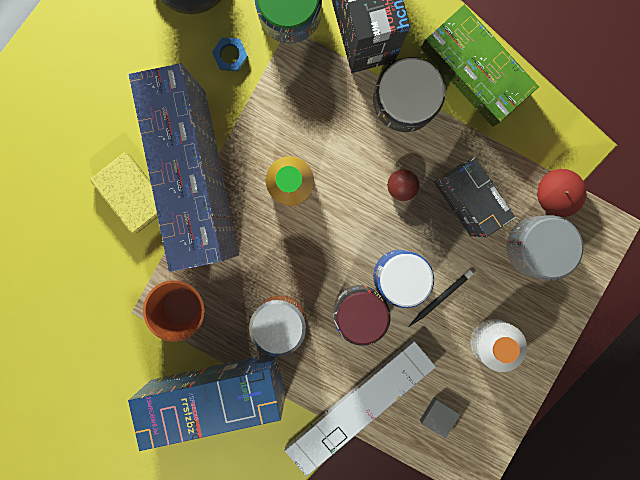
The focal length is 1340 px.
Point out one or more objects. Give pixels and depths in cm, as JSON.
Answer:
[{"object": "cup", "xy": [173, 310], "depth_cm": 167.8}, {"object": "can", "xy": [278, 326], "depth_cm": 156.1}]

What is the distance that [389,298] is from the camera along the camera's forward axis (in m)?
1.531

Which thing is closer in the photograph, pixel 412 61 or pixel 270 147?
pixel 412 61

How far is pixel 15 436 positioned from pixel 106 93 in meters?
0.445

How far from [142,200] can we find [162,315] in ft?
0.474

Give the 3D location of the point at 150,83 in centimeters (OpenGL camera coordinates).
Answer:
(-17.4, 16.1, -138.1)

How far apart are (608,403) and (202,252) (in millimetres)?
1043

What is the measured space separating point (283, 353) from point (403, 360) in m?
0.168

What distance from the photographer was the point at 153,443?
1.480 m

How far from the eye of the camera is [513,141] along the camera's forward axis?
66.18 inches

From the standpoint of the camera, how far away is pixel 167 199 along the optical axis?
1.382 m

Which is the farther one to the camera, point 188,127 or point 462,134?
point 462,134

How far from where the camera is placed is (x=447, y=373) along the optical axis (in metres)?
1.683

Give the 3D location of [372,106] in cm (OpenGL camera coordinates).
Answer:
(6.6, 16.7, -168.0)

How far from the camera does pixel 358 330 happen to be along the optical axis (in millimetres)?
1542

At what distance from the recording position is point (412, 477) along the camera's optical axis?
2495 mm

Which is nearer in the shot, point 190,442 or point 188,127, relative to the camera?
point 188,127

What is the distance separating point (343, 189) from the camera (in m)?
1.681
